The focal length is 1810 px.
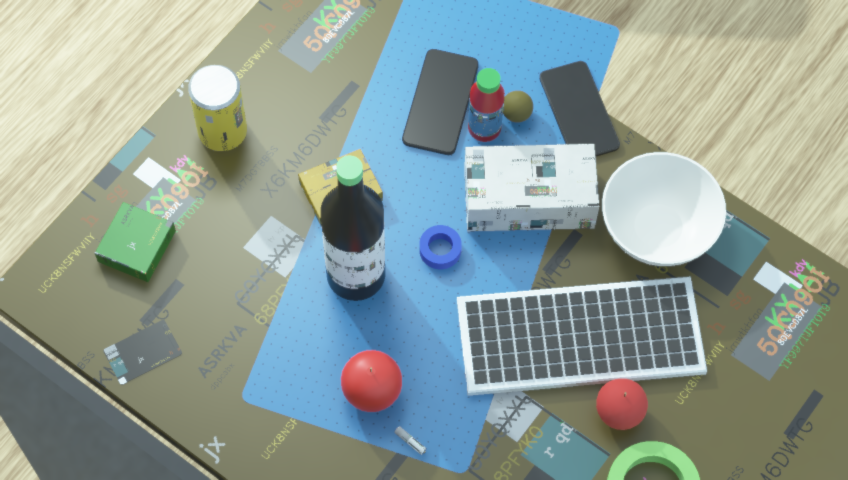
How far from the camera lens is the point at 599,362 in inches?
88.96

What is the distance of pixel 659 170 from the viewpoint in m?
2.356

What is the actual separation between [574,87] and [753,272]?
348 millimetres

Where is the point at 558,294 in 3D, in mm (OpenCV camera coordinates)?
(171, 69, 2298)

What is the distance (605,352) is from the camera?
2.265 metres

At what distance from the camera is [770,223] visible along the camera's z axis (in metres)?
2.362

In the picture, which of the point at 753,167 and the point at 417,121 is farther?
the point at 753,167

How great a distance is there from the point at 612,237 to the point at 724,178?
999 mm

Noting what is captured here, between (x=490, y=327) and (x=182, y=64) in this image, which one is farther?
(x=182, y=64)

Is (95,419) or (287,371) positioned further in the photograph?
(287,371)

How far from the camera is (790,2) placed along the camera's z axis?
3.400m

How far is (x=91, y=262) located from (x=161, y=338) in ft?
0.468

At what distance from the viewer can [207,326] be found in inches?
90.29

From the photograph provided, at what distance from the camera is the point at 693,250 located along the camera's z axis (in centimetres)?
232.1

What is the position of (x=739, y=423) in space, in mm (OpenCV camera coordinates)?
(392, 228, 2246)

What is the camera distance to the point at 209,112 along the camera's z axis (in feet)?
7.535

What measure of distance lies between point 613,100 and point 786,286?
40.94 inches
